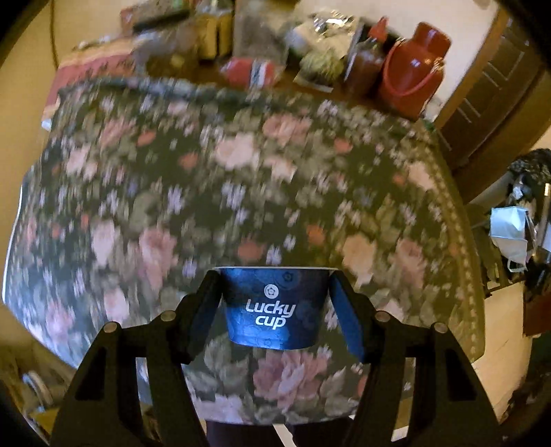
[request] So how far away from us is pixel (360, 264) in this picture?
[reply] 0.18 m
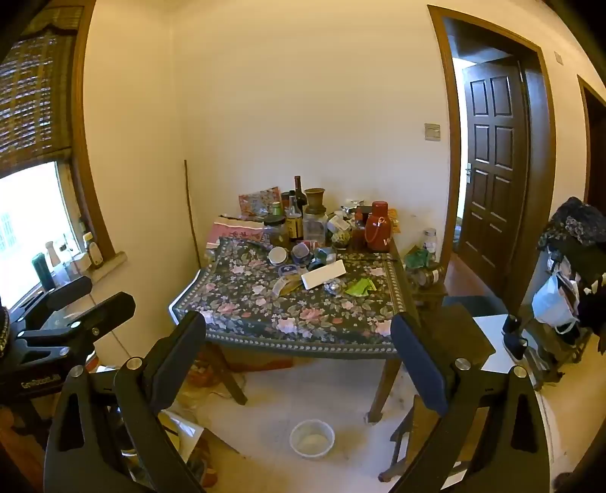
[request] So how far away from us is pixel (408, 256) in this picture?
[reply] 1.09 m
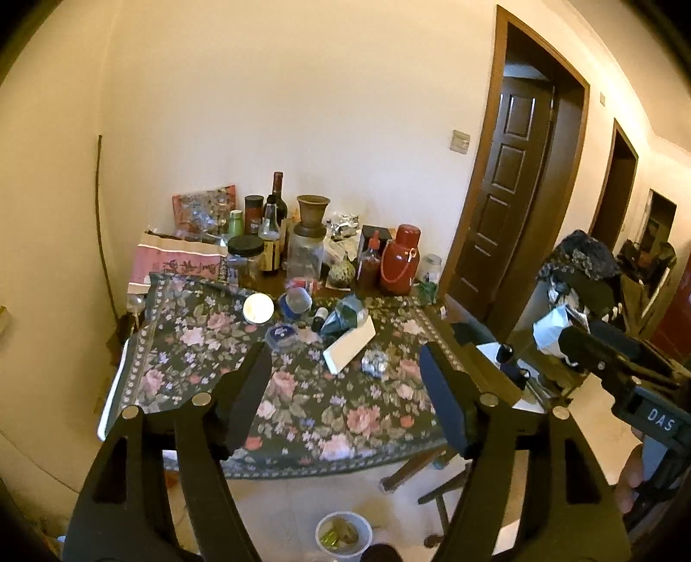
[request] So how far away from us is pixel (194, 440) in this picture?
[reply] 0.06 m
